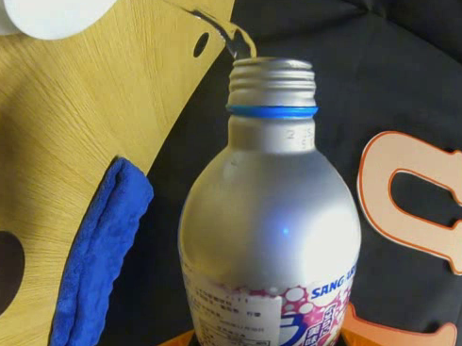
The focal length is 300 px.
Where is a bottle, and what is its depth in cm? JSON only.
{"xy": [269, 229], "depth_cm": 7.5}
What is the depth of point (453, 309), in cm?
48.0
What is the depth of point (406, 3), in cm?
52.0
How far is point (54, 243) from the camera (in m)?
0.246
